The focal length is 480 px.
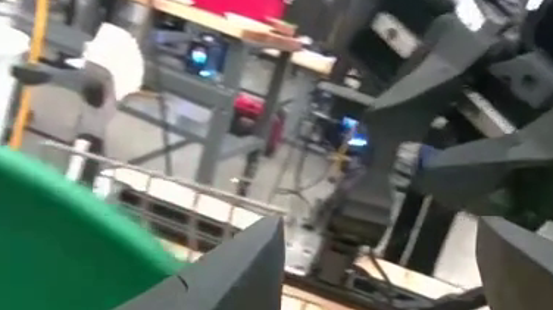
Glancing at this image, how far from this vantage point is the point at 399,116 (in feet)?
0.599

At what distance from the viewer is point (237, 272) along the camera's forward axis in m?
0.075

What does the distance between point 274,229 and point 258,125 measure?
8.904 ft

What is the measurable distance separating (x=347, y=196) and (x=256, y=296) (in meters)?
0.507

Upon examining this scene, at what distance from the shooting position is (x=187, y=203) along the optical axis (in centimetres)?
77.0

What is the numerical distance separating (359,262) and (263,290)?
0.613 m

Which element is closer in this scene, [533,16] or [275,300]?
[275,300]

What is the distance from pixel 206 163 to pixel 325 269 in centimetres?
172.4

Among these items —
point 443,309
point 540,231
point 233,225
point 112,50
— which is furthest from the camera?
point 233,225

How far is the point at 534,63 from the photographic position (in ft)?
0.642

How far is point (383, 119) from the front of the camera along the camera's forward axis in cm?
17.4

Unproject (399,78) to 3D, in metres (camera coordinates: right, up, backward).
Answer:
(0.059, 0.037, -0.223)

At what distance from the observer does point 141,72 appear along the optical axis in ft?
1.900

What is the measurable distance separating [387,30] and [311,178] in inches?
121.25

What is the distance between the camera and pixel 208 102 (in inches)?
88.18

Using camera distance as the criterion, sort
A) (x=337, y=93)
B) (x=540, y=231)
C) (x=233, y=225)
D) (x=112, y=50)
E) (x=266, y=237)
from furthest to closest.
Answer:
(x=337, y=93), (x=233, y=225), (x=112, y=50), (x=540, y=231), (x=266, y=237)

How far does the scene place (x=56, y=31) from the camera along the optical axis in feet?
8.600

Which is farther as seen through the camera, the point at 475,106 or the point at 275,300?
the point at 475,106

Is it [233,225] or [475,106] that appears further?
[233,225]

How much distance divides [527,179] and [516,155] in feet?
0.075

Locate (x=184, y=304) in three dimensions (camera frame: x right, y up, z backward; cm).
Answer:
(-1.2, -2.0, -6.6)

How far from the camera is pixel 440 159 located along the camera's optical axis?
0.154 metres

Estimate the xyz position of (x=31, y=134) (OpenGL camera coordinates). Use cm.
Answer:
(-143.3, 12.1, -304.1)
